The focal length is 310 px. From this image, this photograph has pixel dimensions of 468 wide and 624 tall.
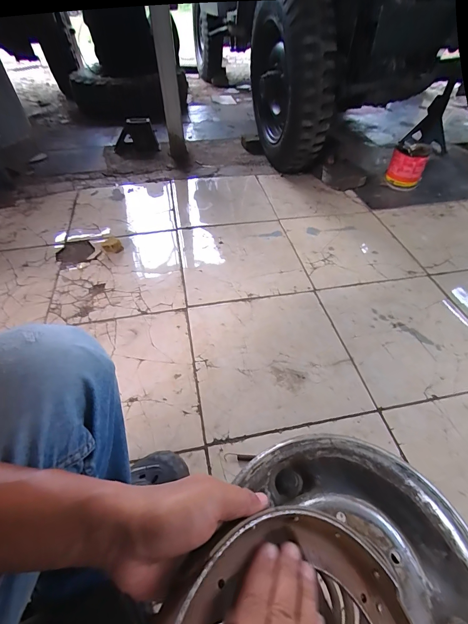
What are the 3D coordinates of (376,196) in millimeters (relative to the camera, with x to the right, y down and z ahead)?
(630, -514, 1363)

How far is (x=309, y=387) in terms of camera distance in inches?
29.34

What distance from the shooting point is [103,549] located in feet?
0.666

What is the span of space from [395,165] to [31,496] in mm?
1611

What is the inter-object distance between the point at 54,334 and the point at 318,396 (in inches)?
23.77

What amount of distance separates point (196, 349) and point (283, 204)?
80.5cm

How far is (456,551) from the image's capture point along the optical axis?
301mm

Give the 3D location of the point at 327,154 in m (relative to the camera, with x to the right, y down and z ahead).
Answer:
(0.424, -0.717, 1.398)

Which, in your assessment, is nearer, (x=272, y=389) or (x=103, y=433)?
(x=103, y=433)

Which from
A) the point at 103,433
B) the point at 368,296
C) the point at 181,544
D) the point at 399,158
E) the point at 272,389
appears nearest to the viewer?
the point at 181,544

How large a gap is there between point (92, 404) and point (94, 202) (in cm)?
112.2

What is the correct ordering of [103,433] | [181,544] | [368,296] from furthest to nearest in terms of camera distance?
[368,296]
[103,433]
[181,544]

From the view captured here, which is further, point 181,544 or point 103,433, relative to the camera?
point 103,433

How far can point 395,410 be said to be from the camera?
712 millimetres

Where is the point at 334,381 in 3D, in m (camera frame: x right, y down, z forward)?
(0.249, 0.173, 0.759)

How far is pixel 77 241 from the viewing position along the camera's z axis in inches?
44.07

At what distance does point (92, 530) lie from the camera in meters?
0.204

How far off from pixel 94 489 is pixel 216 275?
83.2cm

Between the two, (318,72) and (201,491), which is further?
(318,72)

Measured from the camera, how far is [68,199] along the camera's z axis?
1.252 metres

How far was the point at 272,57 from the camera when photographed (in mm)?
1222

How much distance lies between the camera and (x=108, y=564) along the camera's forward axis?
20.2cm

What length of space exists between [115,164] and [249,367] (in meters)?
1.317
